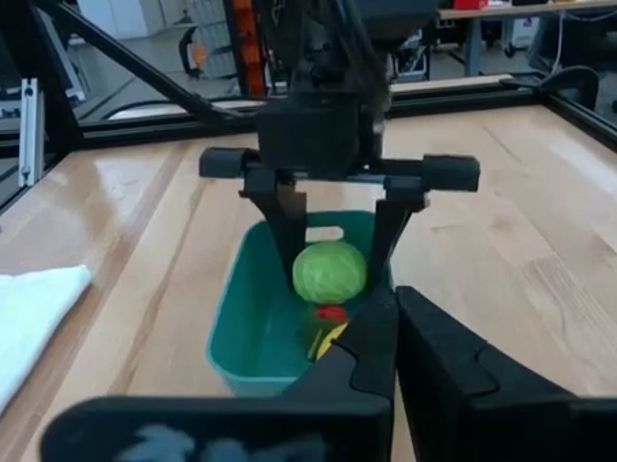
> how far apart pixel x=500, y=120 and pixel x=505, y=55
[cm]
roughly 327.0 cm
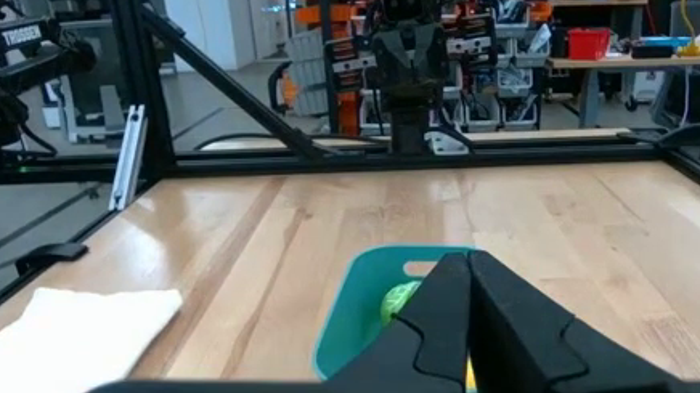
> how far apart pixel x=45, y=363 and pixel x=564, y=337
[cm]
roughly 41.5 cm
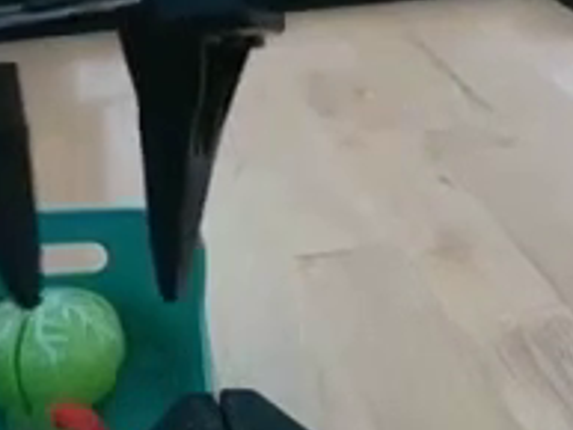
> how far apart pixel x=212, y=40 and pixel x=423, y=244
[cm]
roughly 22.8 cm
